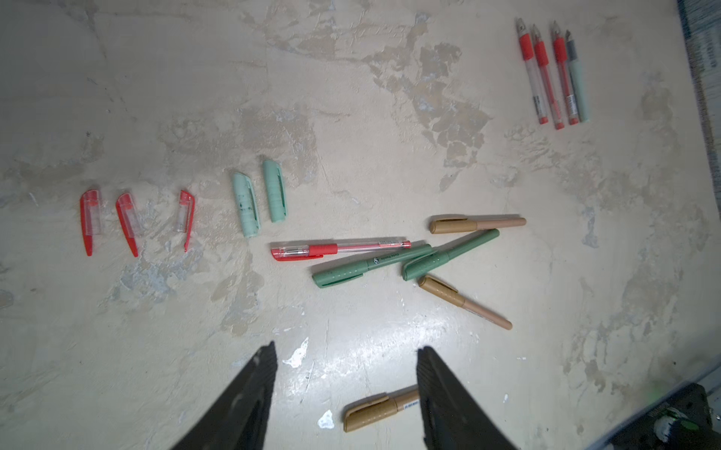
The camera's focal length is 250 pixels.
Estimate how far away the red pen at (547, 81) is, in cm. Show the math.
Real span ≈ 14.0 cm
Edges: (533, 24), (560, 128)
Span in the image = √((560 − 533)² + (128 − 24)²) = 107 px
Depth = focal length × real span ÷ span in the image = 250 × 14.0 ÷ 107 = 32.7 cm
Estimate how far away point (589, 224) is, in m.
0.363
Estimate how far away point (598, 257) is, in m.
0.365
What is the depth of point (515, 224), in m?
0.321
